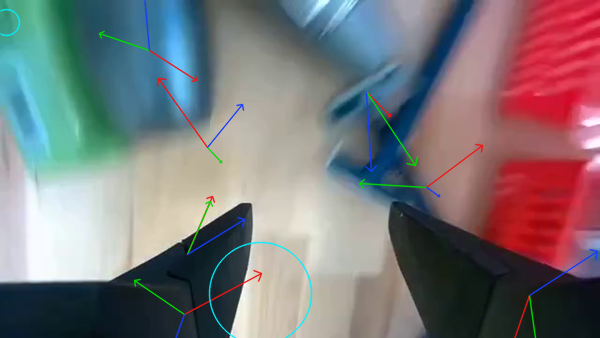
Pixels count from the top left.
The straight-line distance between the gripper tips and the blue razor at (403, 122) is 71 millimetres.
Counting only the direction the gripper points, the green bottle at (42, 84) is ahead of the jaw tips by 14 millimetres.
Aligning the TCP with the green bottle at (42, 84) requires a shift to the left.
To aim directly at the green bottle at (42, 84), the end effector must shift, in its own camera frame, up.
